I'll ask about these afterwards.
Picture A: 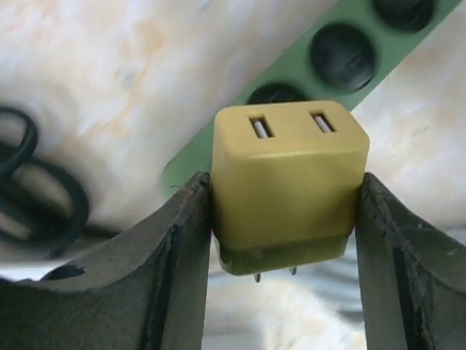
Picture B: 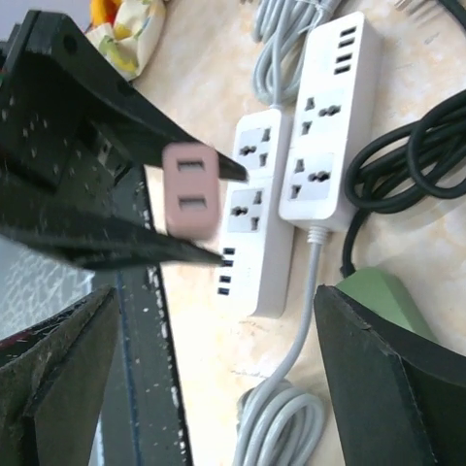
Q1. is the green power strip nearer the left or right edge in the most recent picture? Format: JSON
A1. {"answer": "right"}

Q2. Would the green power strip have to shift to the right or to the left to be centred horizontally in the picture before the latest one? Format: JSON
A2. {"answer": "left"}

